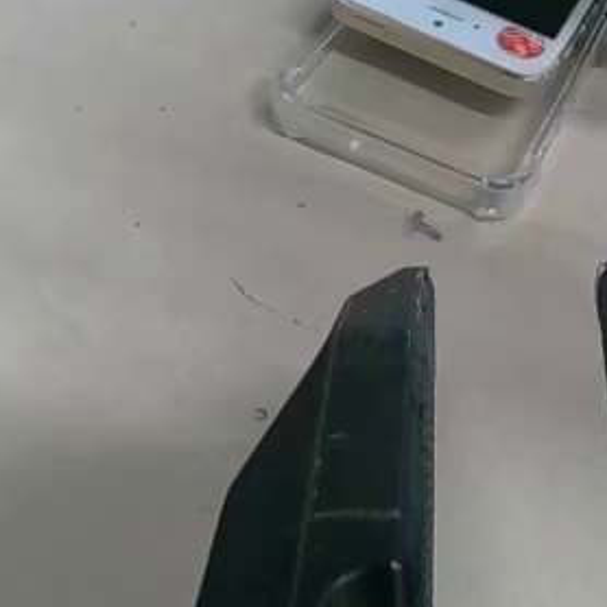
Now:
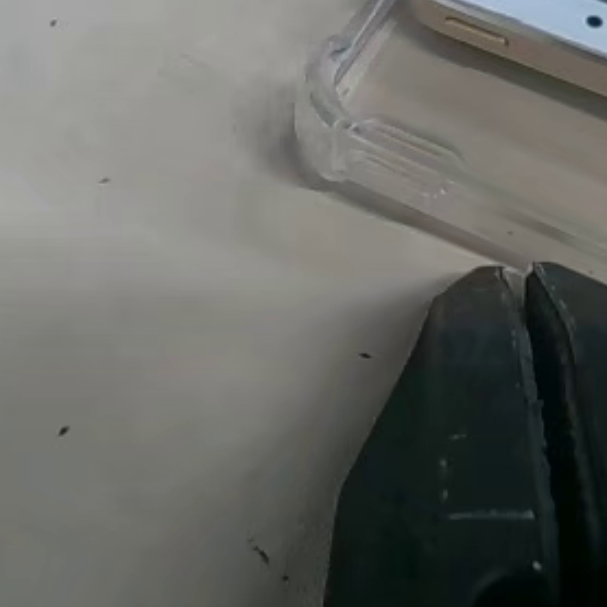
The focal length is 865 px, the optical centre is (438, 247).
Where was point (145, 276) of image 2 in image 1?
[183, 165]
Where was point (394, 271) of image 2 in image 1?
[323, 173]
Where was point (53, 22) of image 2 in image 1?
[131, 31]
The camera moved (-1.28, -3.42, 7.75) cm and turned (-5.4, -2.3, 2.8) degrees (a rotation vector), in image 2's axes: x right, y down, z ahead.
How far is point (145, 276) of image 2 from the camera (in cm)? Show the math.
Same point in image 1: (183, 165)
Lens distortion: small
Corrected for the turn = (183, 165) rotated by (5.4, 2.3, -2.8) degrees = (212, 95)
Shift in y = 95 − 276 = -181 px
Pixels from centre = 95 − 247 = -152 px
Depth = (focal length × move down − pixels from centre × move ahead) ÷ shift = (865 × (-3.42) − (-152) × 7.75) ÷ (-181) = (-2958.3 − (-1178)) ÷ (-181) = -1780.3 ÷ (-181) = 9.8 cm
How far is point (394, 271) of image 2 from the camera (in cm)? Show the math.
Same point in image 1: (323, 173)
Lens distortion: small
Corrected for the turn = (323, 173) rotated by (5.4, 2.3, -2.8) degrees = (351, 95)
Shift in y = 95 − 271 = -176 px
Pixels from centre = 95 − 247 = -152 px
Depth = (focal length × move down − pixels from centre × move ahead) ÷ shift = (865 × (-3.42) − (-152) × 7.75) ÷ (-176) = (-2958.3 − (-1178)) ÷ (-176) = -1780.3 ÷ (-176) = 10.1 cm
